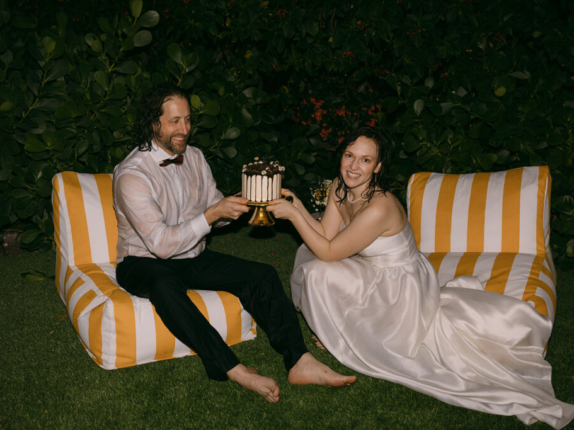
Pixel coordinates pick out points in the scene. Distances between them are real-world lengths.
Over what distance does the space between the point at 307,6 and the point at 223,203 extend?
250 centimetres

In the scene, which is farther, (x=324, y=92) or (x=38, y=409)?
(x=324, y=92)

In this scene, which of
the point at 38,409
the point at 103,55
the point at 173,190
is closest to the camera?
the point at 38,409

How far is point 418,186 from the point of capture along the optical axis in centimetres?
393

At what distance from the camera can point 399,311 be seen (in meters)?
2.92

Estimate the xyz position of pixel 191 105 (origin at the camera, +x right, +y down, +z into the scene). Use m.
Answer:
(-0.81, -0.93, 4.32)

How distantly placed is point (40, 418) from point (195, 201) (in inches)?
62.4

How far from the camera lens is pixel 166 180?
3.30m

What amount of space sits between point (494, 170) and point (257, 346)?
2902 mm

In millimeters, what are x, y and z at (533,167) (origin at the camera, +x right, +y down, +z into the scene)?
(1744, -338, 3639)

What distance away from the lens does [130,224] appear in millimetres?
3162

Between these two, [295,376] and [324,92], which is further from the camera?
[324,92]

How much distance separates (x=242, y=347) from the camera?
330cm

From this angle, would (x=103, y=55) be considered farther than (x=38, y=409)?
Yes

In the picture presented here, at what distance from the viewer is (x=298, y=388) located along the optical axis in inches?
112

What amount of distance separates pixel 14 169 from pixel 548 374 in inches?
166

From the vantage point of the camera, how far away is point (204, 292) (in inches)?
124

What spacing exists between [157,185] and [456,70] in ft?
9.37

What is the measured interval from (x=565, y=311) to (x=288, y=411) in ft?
8.14

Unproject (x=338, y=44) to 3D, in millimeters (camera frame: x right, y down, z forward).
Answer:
(461, -1544, 4632)

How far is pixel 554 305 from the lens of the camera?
3141mm

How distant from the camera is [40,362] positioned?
3.09 m

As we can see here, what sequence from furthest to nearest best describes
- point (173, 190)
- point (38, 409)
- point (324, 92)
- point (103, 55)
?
1. point (324, 92)
2. point (103, 55)
3. point (173, 190)
4. point (38, 409)
